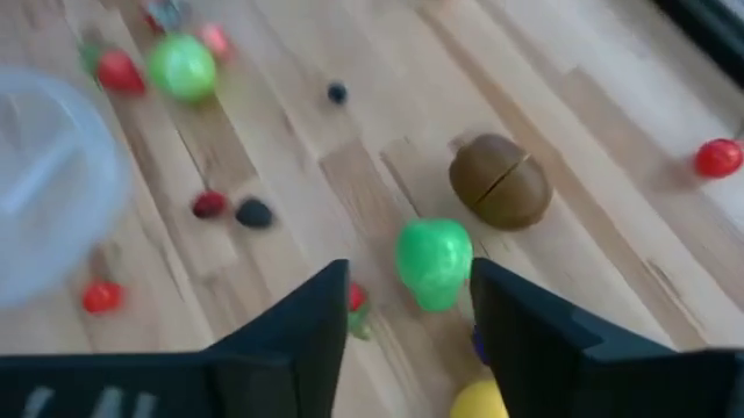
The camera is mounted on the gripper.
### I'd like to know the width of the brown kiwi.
In reality, the brown kiwi is 6.6 cm wide.

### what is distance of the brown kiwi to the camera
Looking through the camera, the brown kiwi is about 22.5 cm away.

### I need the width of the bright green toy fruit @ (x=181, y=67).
In reality, the bright green toy fruit @ (x=181, y=67) is 5.0 cm wide.

